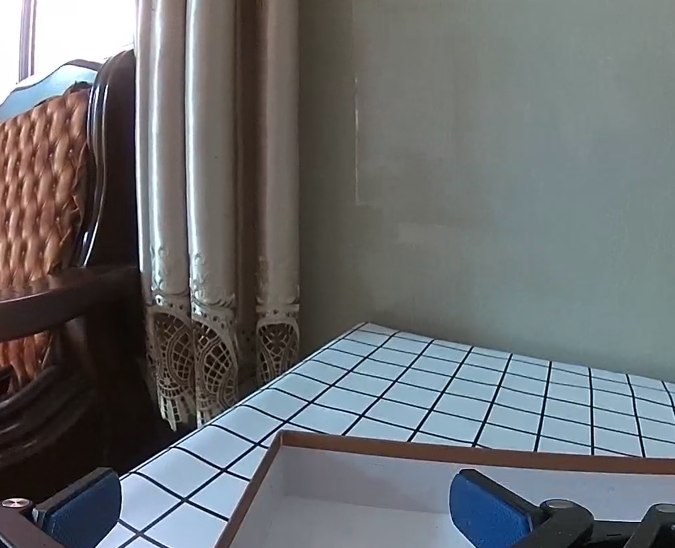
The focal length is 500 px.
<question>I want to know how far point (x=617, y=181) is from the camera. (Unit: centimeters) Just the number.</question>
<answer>50.7</answer>
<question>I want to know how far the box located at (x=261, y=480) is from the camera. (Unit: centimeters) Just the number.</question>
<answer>23.9</answer>
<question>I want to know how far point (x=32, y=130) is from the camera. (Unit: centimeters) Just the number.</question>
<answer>72.6</answer>
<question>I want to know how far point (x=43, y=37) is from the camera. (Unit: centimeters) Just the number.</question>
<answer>108.4</answer>
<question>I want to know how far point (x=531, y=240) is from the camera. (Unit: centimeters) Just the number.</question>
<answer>56.3</answer>
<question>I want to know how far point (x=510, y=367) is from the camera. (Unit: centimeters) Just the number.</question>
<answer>51.5</answer>
